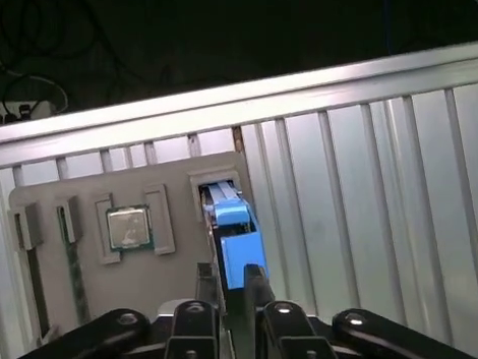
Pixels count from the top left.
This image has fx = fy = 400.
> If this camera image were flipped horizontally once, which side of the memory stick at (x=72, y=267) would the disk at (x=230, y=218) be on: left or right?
Left
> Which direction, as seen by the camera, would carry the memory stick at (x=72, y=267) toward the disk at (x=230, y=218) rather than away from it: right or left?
Right
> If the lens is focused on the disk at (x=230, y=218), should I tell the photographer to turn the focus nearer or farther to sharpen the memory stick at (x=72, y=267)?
Farther
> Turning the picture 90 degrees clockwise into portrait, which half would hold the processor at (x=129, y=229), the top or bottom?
Top
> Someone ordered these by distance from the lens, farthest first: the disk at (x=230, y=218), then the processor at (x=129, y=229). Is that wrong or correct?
Wrong
